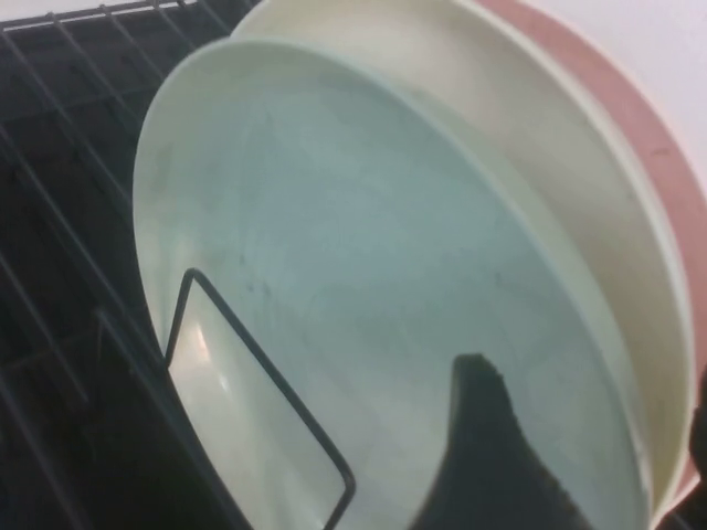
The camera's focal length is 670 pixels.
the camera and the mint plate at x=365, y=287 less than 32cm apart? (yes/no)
Yes.
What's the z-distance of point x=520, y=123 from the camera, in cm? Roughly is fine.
Close to 13cm.
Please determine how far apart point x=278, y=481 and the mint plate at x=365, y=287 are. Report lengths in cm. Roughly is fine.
That's roughly 10cm.
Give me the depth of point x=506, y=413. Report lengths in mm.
Looks like 91mm.
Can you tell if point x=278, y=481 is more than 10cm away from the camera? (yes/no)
Yes.
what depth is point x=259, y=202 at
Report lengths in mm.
About 193mm.
